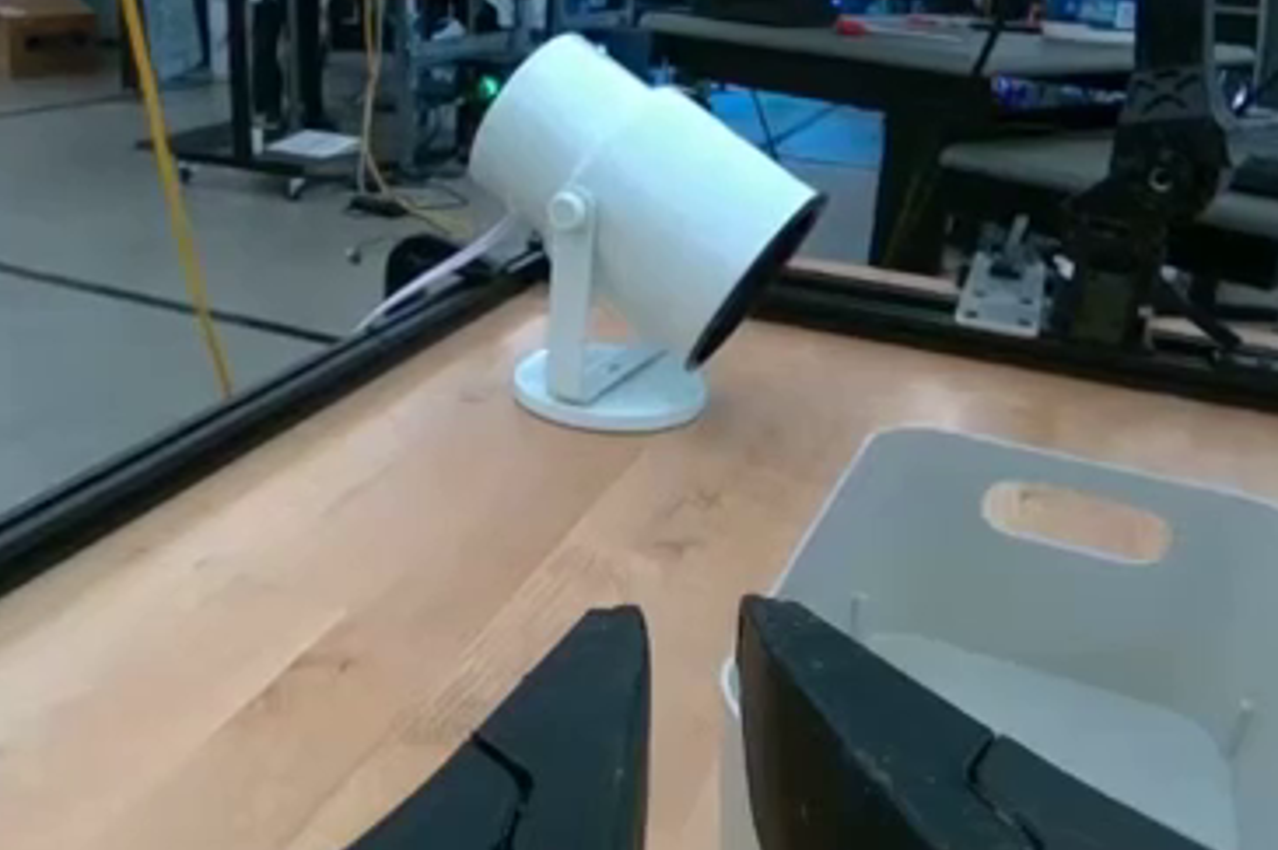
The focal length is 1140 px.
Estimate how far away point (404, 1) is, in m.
3.725
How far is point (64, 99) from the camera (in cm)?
515.7
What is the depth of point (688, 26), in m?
1.254
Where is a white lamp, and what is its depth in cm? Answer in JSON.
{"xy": [624, 211], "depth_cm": 52.8}
